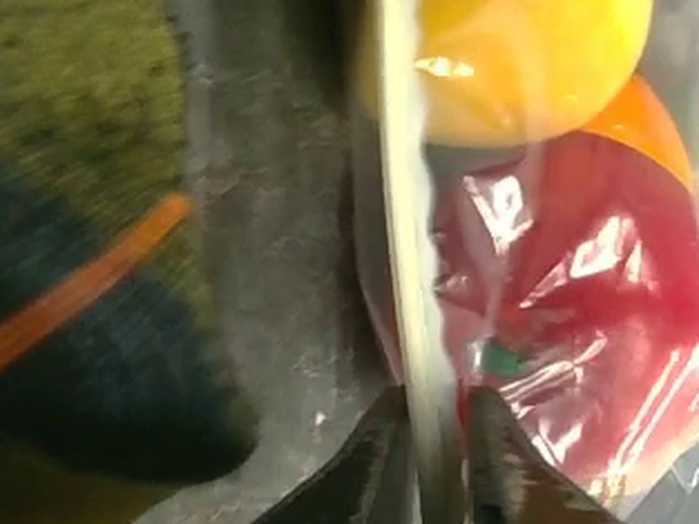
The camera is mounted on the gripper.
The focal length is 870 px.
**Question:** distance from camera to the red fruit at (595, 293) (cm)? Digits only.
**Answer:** 16.7

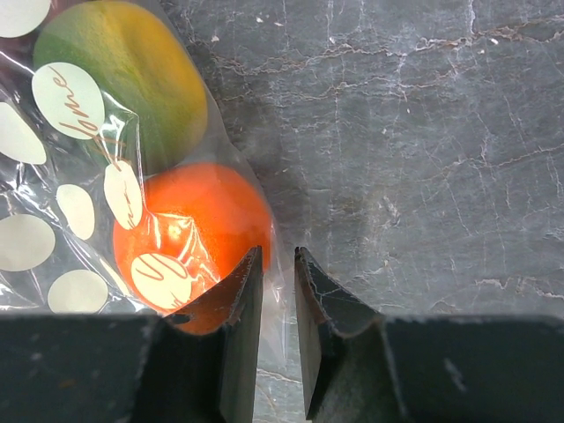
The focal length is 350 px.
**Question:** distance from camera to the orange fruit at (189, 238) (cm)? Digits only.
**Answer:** 13.7

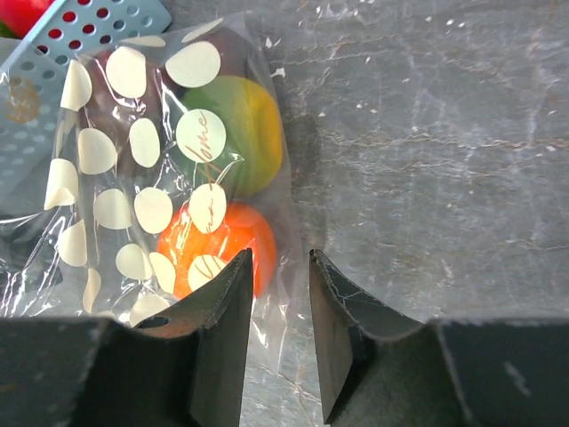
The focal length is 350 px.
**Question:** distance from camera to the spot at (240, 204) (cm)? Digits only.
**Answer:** 19.9

